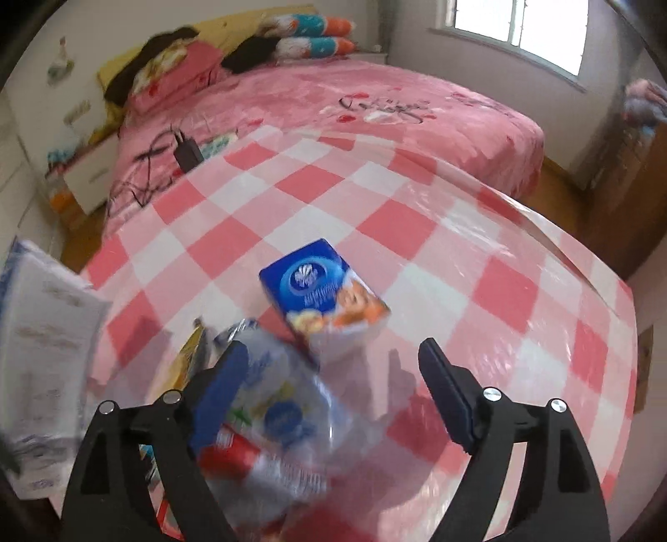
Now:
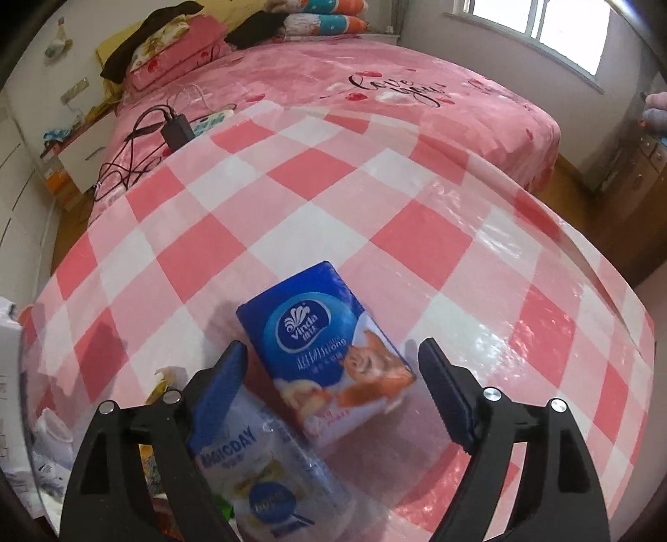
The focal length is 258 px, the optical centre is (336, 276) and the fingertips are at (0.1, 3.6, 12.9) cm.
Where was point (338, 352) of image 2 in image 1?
[333, 292]
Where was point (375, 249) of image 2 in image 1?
[360, 234]
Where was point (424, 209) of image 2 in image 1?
[399, 204]
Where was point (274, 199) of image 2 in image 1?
[281, 203]
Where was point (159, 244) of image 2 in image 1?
[188, 240]
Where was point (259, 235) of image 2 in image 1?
[271, 229]
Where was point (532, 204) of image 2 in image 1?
[493, 196]
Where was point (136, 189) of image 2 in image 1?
[161, 200]
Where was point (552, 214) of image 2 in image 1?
[513, 203]
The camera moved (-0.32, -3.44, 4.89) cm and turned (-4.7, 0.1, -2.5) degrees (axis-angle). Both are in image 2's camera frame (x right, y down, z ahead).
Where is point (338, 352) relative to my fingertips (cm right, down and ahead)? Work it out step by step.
In image 1: (333, 292)
Lens distortion: small
With the camera's turn undone = (333, 292) rotated by (4.7, -0.1, 2.5) degrees = (332, 271)
Shift in y = 271 − 352 = -81 px
Pixels from centre = 271 − 276 = -5 px
Depth = (focal length × move down − pixels from centre × move ahead) ÷ shift = (258 × (-3.44) − (-5) × 4.89) ÷ (-81) = (-887.52 − (-24.45)) ÷ (-81) = -863.07 ÷ (-81) = 10.7 cm
Right of the camera = (x − centre x) × depth ÷ focal length = (338 − 336) × 10.7 ÷ 258 = 0.1 cm
Down from the camera = (y − centre y) × depth ÷ focal length = (352 − 276) × 10.7 ÷ 258 = 3.2 cm
Offset = (right, down, depth) − fingertips = (0.1, 3.2, 10.7) − (0.1, 3.6, 12.9) = (0.0, -0.4, -2.2) cm
Between the fingers? yes
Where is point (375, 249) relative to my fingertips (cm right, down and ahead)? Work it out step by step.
In image 1: (360, 234)
Lens distortion: small
With the camera's turn undone = (360, 234) rotated by (4.7, -0.1, 2.5) degrees = (362, 213)
Shift in y = 213 − 249 = -36 px
Pixels from centre = 213 − 276 = -63 px
Depth = (focal length × move down − pixels from centre × move ahead) ÷ shift = (258 × (-3.44) − (-63) × 4.89) ÷ (-36) = (-887.52 − (-308.07)) ÷ (-36) = -579.45 ÷ (-36) = 16.1 cm
Right of the camera = (x − centre x) × depth ÷ focal length = (375 − 336) × 16.1 ÷ 258 = 2.4 cm
Down from the camera = (y − centre y) × depth ÷ focal length = (249 − 276) × 16.1 ÷ 258 = -1.7 cm
Offset = (right, down, depth) − fingertips = (2.4, -1.7, 16.1) − (0.1, 3.6, 12.9) = (2.3, -5.3, 3.2) cm
Between the fingers? no
